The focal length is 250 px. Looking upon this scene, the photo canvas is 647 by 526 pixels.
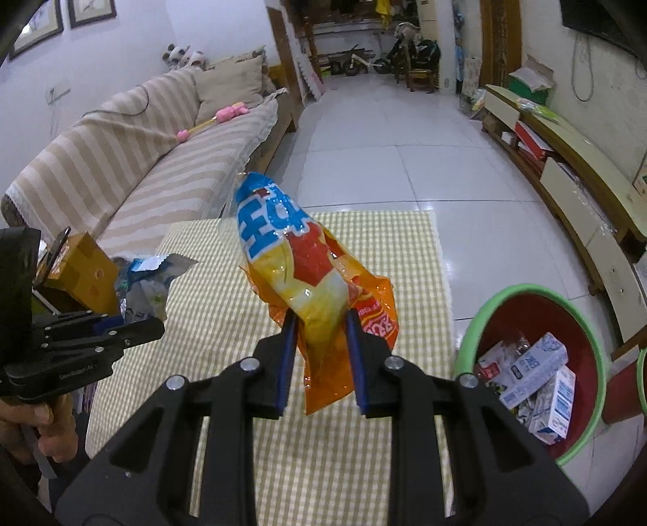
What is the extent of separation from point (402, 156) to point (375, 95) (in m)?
1.59

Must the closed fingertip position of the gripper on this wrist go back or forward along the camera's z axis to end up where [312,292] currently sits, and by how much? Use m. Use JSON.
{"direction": "back", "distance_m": 0.022}

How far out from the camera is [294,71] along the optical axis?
1.96 metres

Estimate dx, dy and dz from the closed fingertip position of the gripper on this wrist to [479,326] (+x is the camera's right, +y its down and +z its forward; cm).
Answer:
(16.6, 4.1, 8.9)

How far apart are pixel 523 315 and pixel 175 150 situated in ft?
5.09

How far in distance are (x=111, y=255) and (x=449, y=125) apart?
2.25m

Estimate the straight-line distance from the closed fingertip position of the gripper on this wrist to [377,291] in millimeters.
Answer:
42

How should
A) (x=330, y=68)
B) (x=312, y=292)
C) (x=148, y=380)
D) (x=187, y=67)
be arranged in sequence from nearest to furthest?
(x=312, y=292) < (x=148, y=380) < (x=187, y=67) < (x=330, y=68)

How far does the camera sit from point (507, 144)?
1204 millimetres

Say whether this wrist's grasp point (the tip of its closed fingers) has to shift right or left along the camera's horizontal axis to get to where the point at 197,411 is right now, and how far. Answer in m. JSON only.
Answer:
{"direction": "left", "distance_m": 0.043}

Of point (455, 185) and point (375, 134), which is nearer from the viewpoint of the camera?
point (455, 185)

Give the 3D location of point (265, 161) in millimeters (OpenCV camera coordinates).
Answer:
(-294, -477, 1200)

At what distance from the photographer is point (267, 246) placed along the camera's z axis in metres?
0.11

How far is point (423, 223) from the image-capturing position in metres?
0.38

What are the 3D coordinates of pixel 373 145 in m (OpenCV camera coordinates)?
(0.336, -0.719, 1.514)

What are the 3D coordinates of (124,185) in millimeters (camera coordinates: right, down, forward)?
(-913, -315, 848)

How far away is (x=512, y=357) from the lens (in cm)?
26.1

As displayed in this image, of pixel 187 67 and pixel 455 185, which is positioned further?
pixel 187 67

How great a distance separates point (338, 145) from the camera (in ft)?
5.18

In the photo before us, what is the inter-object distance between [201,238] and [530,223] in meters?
1.31

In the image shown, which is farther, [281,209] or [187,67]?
[187,67]

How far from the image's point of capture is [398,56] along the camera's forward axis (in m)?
2.35

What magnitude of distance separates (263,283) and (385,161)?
1.42 metres

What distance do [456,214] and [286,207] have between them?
3.547 ft

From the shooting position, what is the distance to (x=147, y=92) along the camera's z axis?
897 millimetres

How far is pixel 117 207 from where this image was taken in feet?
2.66

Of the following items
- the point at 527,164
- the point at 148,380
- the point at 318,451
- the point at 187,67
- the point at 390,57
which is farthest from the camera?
the point at 390,57
